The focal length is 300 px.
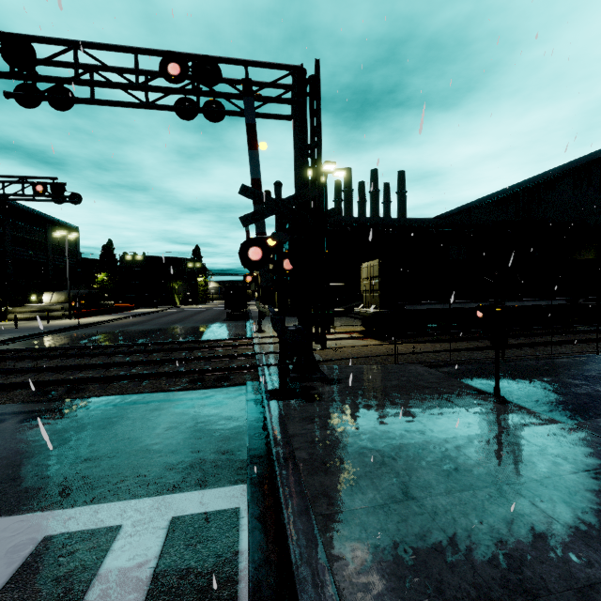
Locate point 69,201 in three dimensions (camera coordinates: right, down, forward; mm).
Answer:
(-12578, -5383, 16328)

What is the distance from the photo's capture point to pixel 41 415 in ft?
23.4

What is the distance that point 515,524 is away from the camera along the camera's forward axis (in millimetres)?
3180

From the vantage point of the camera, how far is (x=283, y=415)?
242 inches

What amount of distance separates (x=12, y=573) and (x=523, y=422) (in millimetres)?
7522

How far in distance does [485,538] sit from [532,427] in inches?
129

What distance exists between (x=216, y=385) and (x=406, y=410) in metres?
5.49

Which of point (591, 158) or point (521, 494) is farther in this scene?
point (591, 158)

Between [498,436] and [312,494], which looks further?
[498,436]

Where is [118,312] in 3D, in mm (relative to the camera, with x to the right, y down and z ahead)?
(-28212, 1823, 46656)

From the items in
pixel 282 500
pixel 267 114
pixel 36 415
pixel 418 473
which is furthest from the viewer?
pixel 267 114

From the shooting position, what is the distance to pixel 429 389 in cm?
755

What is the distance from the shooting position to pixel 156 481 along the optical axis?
14.8 feet

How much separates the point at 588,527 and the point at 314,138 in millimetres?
9934

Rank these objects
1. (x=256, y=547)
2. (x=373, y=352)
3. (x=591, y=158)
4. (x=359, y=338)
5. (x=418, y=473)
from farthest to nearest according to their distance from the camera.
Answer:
(x=591, y=158)
(x=359, y=338)
(x=373, y=352)
(x=418, y=473)
(x=256, y=547)

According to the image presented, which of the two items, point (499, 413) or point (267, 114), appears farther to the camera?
point (267, 114)

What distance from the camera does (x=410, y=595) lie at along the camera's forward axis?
8.08 feet

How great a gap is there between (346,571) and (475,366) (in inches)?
367

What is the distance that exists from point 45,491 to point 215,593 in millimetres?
3262

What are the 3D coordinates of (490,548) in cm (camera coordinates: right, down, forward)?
(183, 239, 289)

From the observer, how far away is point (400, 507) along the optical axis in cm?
347

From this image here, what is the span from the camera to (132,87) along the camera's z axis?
7590mm

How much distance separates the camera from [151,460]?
5.07m
